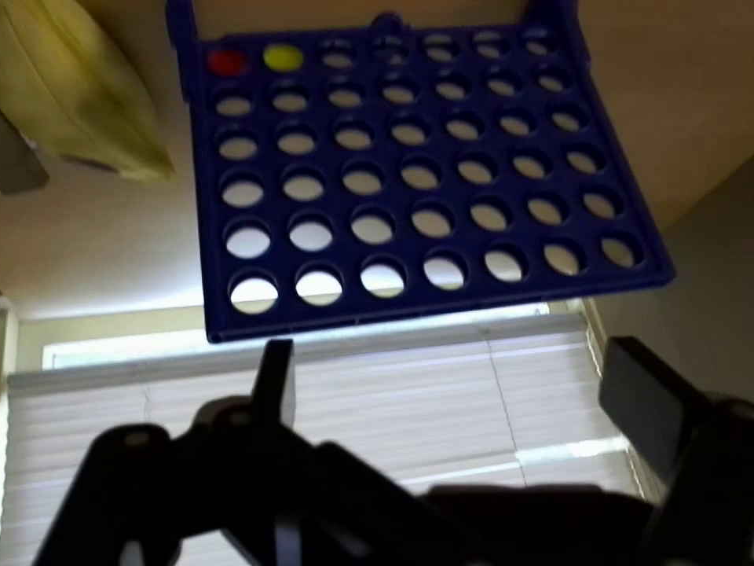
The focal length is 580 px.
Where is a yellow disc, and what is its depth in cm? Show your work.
Location: (283, 56)
Endpoints: (263, 58), (303, 58)
Size in the image = 303 - 263 = 40 px
Real size ≈ 2.5 cm
Distance = focal length · real size / size in the image = 580 · 2.5 / 40 = 36.2 cm
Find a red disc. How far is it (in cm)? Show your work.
Location: (228, 60)
Endpoints: (207, 62), (246, 62)
Size in the image = 246 - 207 = 39 px
Real size ≈ 2.4 cm
Distance = focal length · real size / size in the image = 580 · 2.4 / 39 = 35.7 cm
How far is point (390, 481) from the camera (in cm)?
8.8
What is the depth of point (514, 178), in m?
0.34
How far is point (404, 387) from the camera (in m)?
0.85
